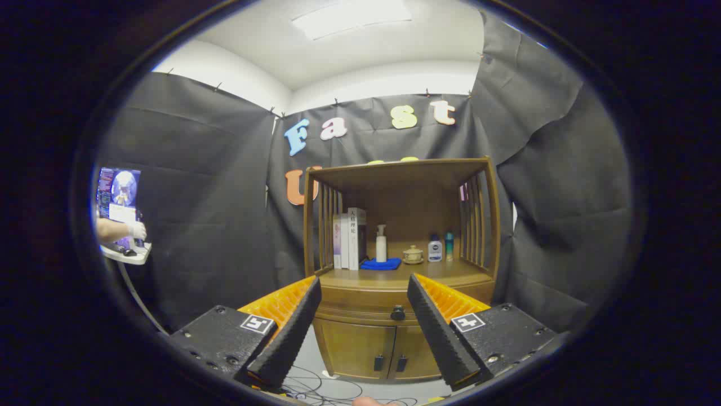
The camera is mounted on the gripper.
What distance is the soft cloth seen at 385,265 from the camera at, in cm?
Its depth is about 64.9cm.
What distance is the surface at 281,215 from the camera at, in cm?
123.1cm from the camera.
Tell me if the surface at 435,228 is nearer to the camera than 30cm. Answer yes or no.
no
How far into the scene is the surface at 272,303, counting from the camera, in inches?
I'd estimate 3.5in.
